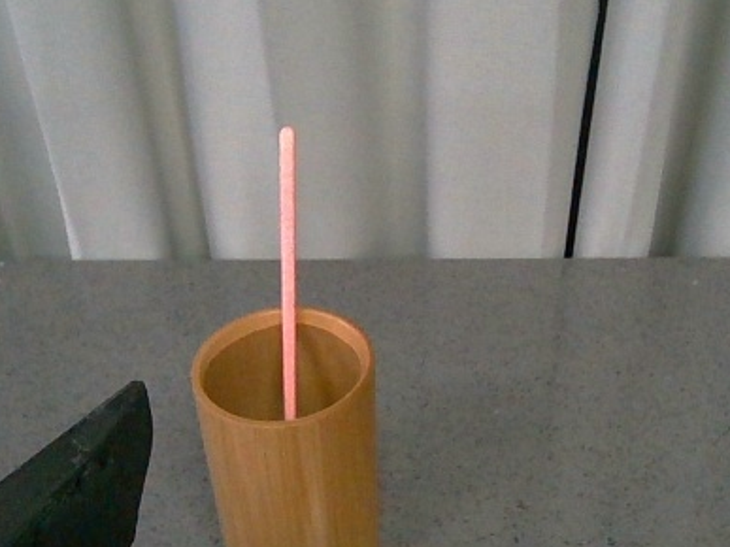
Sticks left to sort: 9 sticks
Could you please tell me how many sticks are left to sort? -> 9 sticks left
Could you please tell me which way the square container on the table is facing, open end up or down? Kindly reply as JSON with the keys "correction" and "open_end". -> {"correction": "The container is round, not square.", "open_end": "up"}
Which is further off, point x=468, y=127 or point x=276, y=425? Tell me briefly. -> Of point x=468, y=127 and point x=276, y=425, the more distant from the viewpoint is point x=468, y=127.
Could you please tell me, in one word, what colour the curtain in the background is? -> White
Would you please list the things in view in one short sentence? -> I can see a cup-like container with a thin stick in it, a speckled tabletop, a curtain, a dark cord and a dark gripper finger at the edge.
